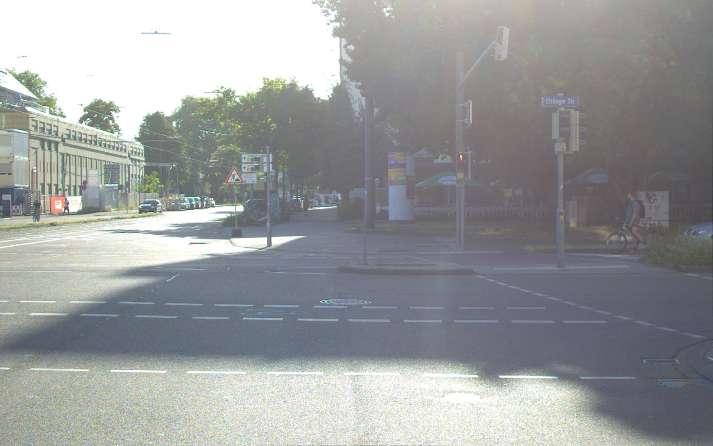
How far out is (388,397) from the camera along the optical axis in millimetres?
10249

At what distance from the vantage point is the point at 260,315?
1691 cm

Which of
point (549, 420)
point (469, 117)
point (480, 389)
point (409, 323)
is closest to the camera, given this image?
point (549, 420)

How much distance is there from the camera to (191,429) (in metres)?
8.71

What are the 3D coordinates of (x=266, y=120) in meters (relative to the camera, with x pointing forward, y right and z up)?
(76.68, -5.32, 5.83)

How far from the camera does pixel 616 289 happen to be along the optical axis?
21209 mm

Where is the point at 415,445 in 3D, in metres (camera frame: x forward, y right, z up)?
(8.35, 0.40, -1.48)

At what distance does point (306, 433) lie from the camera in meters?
8.65

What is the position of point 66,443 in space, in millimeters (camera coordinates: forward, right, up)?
(8099, -1834, -1420)

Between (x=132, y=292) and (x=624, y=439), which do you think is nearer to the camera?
(x=624, y=439)

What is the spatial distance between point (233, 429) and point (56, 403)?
1.63 metres

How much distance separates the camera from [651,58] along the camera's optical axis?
41668 mm

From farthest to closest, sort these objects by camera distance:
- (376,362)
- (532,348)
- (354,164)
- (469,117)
(354,164) > (469,117) > (532,348) > (376,362)

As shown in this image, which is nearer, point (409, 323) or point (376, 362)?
point (376, 362)

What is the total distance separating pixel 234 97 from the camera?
77578mm

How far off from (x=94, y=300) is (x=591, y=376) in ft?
30.0

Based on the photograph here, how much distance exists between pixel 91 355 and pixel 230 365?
1536mm

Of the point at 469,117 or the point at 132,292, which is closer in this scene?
the point at 132,292

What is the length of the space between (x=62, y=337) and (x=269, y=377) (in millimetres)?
3682

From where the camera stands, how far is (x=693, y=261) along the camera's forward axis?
2459 centimetres

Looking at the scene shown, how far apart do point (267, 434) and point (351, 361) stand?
3727 mm

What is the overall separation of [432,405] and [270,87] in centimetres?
6695

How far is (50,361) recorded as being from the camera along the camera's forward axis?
39.8 feet
